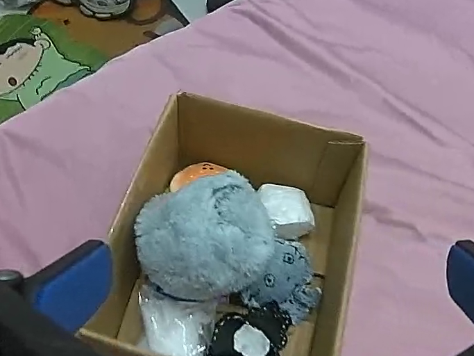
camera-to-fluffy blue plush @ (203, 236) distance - 307 mm
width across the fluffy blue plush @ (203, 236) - 91 mm
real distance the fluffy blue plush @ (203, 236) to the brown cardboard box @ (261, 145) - 122 mm
